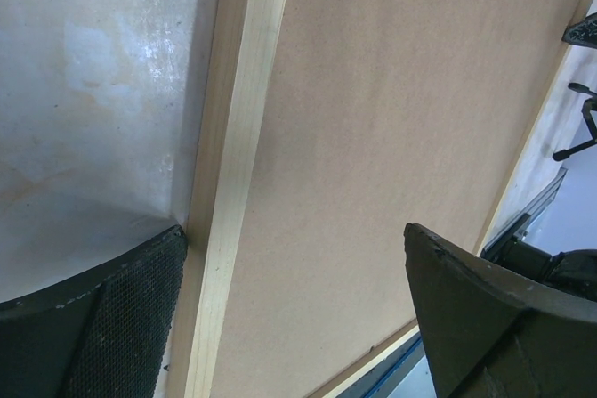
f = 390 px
distance gripper fingertips→the brown backing board near (416,51) (metres)? Reply in plain English.
approx 0.128 m
